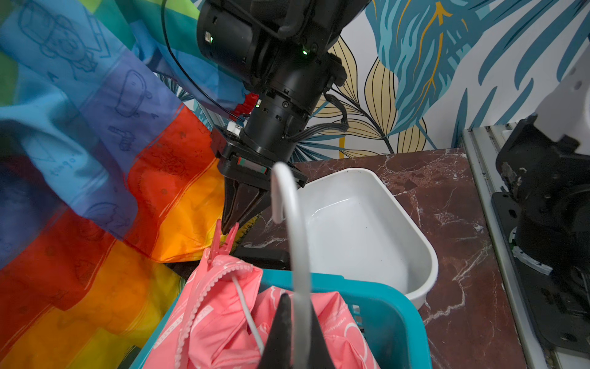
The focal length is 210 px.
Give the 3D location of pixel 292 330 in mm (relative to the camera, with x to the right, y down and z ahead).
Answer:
(-1, 50, 76)

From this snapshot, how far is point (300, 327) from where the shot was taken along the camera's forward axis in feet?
0.236

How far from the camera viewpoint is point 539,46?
14.26 inches

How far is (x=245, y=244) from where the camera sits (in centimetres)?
44.8

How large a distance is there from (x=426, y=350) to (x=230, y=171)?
0.193 m

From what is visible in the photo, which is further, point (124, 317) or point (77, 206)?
point (124, 317)

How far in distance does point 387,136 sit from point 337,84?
41.4cm

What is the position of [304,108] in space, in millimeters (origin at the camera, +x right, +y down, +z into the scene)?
(10, -66, 195)

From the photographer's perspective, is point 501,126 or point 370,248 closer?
point 370,248

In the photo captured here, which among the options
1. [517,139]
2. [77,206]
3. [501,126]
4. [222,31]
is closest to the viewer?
[77,206]

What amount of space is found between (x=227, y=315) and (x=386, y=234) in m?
0.275

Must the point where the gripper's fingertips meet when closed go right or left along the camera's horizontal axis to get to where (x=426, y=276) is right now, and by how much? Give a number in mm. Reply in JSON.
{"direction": "right", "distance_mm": 149}

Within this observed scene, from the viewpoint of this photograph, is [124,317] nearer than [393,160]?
Yes

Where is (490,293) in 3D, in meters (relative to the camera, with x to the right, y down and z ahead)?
(0.229, 0.120, 0.241)

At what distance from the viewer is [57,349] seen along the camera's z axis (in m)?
0.213

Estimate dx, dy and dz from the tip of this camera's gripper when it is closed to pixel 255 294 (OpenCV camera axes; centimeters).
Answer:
(-3.1, 3.1, 6.7)

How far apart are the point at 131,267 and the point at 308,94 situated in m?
0.257

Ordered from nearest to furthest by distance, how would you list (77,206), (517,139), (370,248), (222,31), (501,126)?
(77,206), (222,31), (517,139), (370,248), (501,126)

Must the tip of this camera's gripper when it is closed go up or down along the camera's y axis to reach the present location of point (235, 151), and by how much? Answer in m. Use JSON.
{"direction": "up", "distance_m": 0.077}

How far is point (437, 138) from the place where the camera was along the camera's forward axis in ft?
1.701

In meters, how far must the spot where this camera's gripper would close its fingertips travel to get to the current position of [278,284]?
0.111

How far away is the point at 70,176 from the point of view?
14.5cm

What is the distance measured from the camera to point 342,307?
0.541 feet

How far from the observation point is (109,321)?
0.207m

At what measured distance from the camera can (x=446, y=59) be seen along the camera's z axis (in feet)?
1.372

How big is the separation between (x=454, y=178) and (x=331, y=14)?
382 millimetres

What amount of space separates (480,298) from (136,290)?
39.2 centimetres
